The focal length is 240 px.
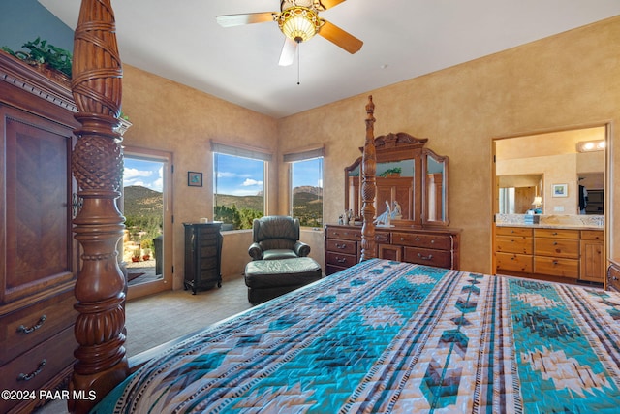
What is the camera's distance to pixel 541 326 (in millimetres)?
1007

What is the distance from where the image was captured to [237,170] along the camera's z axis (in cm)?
455

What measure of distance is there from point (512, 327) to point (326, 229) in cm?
301

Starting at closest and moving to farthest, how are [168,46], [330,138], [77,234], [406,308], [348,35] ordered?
[77,234]
[406,308]
[348,35]
[168,46]
[330,138]

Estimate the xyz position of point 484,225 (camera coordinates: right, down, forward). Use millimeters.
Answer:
(2203, 232, 3039)

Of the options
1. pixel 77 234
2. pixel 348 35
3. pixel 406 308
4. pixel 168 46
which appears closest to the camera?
pixel 77 234

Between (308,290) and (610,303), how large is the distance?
1.56m

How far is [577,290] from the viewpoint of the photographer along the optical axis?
1448mm

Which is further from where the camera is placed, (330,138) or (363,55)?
(330,138)

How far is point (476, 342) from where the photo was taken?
2.93ft

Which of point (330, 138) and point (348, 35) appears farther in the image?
point (330, 138)

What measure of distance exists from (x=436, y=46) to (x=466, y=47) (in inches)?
14.9

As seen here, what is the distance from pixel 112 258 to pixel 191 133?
11.5 ft

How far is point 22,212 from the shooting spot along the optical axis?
1.40m

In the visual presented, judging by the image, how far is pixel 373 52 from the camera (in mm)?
2900

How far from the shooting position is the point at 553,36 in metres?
2.63

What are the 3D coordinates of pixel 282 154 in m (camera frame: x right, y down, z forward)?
(-0.58, -1.09, 5.04)

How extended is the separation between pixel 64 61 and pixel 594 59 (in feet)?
15.4

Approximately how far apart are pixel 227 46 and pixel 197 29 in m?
0.34

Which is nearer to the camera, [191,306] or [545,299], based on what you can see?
[545,299]

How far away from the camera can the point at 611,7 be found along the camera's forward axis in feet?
7.36

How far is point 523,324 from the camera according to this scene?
1.03m

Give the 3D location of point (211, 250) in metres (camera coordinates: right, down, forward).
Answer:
(-1.48, 0.65, 3.62)
